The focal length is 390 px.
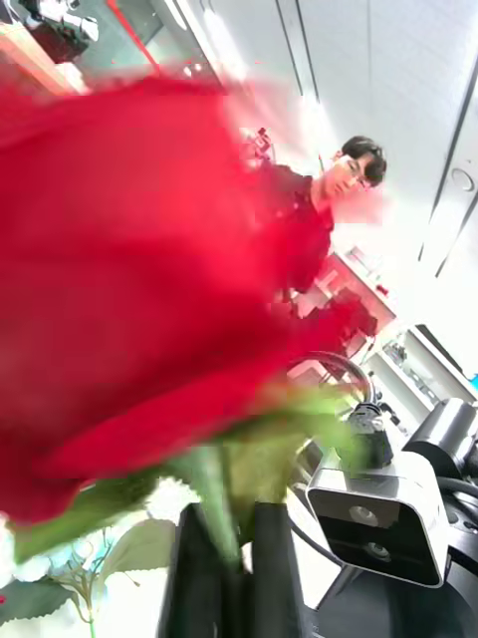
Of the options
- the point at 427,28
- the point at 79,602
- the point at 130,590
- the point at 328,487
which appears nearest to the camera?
the point at 328,487

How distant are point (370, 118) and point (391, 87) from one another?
0.529 m

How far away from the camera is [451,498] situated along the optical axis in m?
0.214

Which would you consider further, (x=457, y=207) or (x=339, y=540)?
(x=457, y=207)

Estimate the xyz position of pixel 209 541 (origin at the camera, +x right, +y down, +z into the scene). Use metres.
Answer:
(-0.006, 0.050, 0.087)

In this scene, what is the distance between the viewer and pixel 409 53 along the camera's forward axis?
273.6 centimetres

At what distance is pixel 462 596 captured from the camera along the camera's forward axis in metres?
0.154

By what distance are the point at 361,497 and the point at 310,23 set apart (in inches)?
167.24

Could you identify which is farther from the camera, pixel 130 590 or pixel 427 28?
pixel 427 28

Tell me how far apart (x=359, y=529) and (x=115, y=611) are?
413mm

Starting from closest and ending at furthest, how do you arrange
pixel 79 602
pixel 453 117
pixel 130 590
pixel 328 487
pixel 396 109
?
pixel 328 487 → pixel 79 602 → pixel 130 590 → pixel 453 117 → pixel 396 109

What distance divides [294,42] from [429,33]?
1.706 meters

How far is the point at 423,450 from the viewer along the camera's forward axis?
252mm

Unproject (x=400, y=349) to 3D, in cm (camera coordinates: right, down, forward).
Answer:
(201.0, 36.9, 478.0)

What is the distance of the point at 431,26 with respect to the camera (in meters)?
2.441

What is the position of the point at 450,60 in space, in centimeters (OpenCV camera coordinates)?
(138.7, -168.4, 250.7)

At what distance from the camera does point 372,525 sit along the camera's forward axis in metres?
0.142

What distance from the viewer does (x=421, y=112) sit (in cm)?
307.6

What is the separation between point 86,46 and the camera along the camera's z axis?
2701 millimetres

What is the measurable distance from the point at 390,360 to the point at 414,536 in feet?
16.438

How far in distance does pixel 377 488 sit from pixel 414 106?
369.4cm

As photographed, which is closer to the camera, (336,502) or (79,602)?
(336,502)

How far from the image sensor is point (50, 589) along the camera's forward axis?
0.378 m
